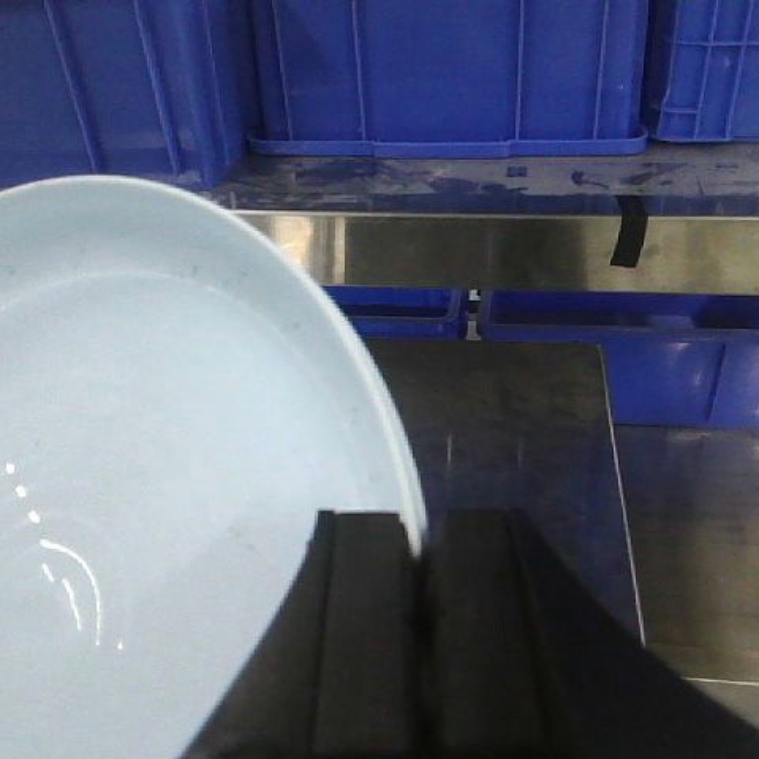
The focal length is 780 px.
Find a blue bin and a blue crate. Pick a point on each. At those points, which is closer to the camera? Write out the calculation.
Blue bin: at (29, 90), depth: about 61.1 cm
Blue crate: at (397, 78), depth: about 68.3 cm
Compare the depths: 61.1 < 68.3
Closer to the camera: blue bin
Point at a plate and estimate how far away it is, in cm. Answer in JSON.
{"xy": [144, 402], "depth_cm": 17.4}
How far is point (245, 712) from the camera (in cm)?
7.5
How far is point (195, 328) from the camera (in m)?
0.17
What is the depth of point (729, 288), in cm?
55.1
